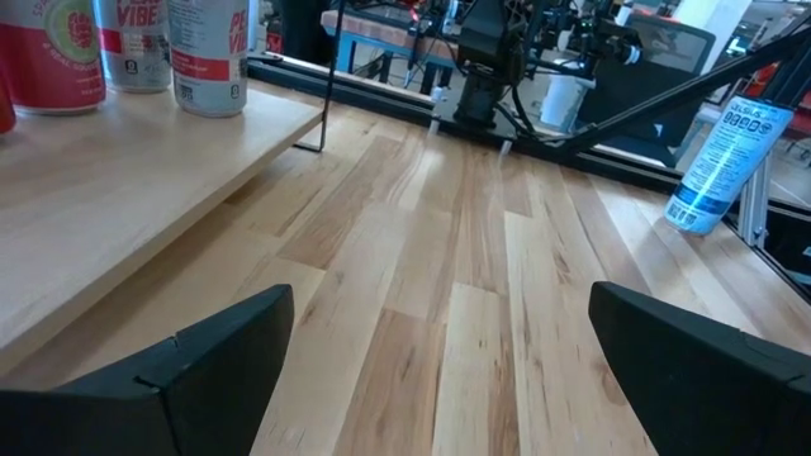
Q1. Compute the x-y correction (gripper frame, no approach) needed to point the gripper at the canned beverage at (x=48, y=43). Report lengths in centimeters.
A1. Depth aside, aligning with the canned beverage at (x=48, y=43) needs a move of 23.5 cm left and 7.9 cm up.

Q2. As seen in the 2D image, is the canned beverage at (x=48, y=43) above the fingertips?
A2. Yes.

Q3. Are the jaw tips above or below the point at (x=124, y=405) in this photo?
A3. In the photo, the jaw tips are above the point at (x=124, y=405).

